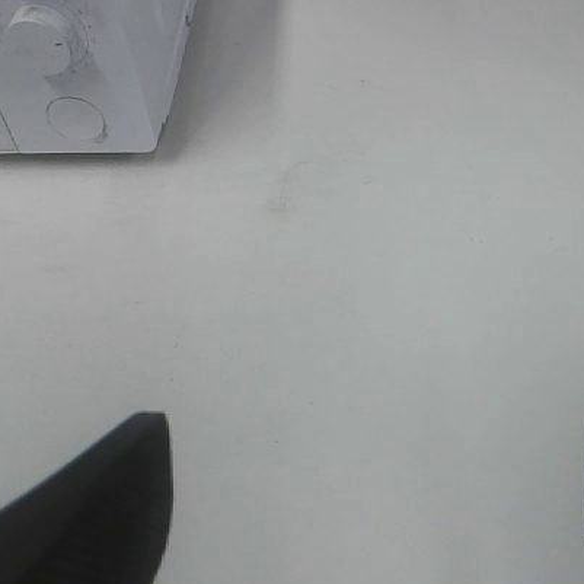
What side-to-side motion aligns the claw with the microwave near (64,40)? A rough figure will do. 7 inches left
How deep is the microwave near (64,40) relative to the fingertips, in the gripper's pointing direction? A rough figure will do. about 14 inches
In the wrist cam, what up/down offset separates the end effector's pointing axis from the microwave near (64,40)? A rough figure will do. 2 inches up
